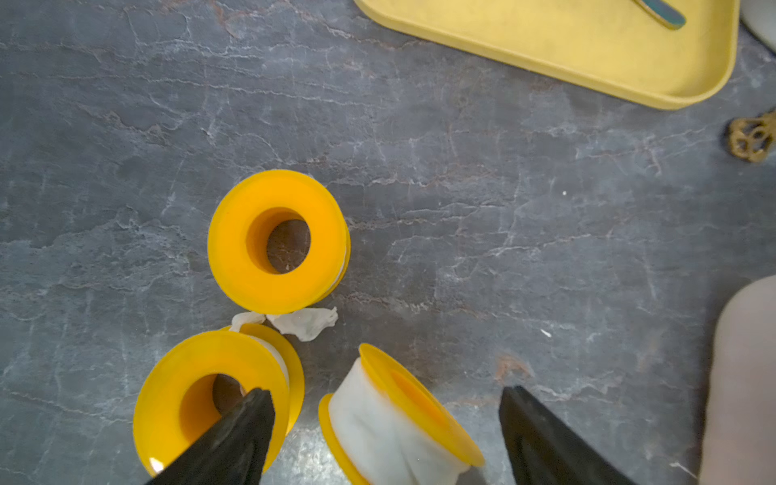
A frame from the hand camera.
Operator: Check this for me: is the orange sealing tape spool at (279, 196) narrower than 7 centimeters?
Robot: yes
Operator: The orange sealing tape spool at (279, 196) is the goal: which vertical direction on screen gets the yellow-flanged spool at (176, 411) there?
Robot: up
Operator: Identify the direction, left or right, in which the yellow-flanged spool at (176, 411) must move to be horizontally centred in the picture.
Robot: right
